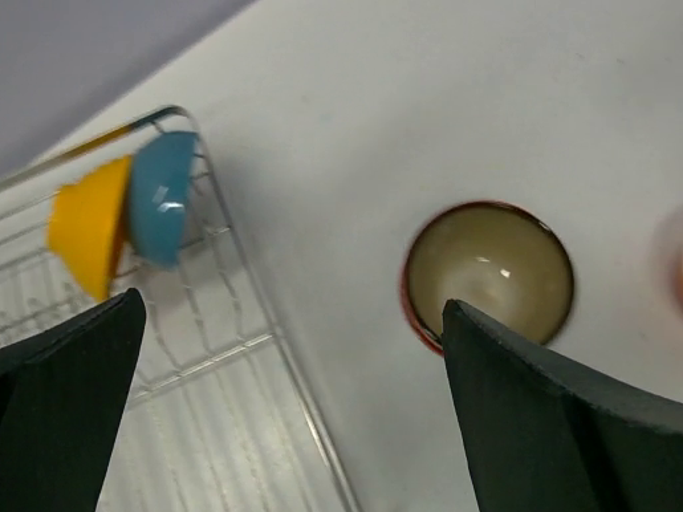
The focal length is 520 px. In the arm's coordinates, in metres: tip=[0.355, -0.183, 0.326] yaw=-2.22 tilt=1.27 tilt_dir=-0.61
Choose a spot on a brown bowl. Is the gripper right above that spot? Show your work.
Brown bowl: pixel (483, 254)
Where the gripper would land: (358, 408)
Error right in the picture: about 0.102 m
Error up in the picture: about 0.106 m
Picture right, in the arm's axes = (cos(yaw), sin(yaw)) = (cos(-2.22), sin(-2.22)) = (-0.605, -0.797)
Picture up, in the arm's axes = (-sin(yaw), cos(yaw)) = (0.797, -0.605)
Move = error right * picture right + error up * picture up = 0.102 * (-0.605, -0.797) + 0.106 * (0.797, -0.605) = (0.023, -0.145) m
New position = tip + move = (0.355, -0.183) + (0.023, -0.145) = (0.378, -0.328) m
Distance to move = sqrt(0.023^2 + (-0.145)^2) = 0.147 m
Lined up (within 0.02 m)? 0.147 >= 0.02, so no
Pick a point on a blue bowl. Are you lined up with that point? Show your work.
Blue bowl: pixel (159, 181)
Where the gripper would land: (358, 408)
Error right in the picture: about -0.134 m
Error up in the picture: about 0.148 m
Picture right, in the arm's axes = (cos(yaw), sin(yaw)) = (cos(-2.22), sin(-2.22)) = (-0.605, -0.797)
Picture up, in the arm's axes = (-sin(yaw), cos(yaw)) = (0.797, -0.605)
Move = error right * picture right + error up * picture up = -0.134 * (-0.605, -0.797) + 0.148 * (0.797, -0.605) = (0.199, 0.017) m
New position = tip + move = (0.355, -0.183) + (0.199, 0.017) = (0.554, -0.166) m
Distance to move = sqrt(0.199^2 + 0.017^2) = 0.200 m
Lined up (within 0.02 m)? 0.200 >= 0.02, so no
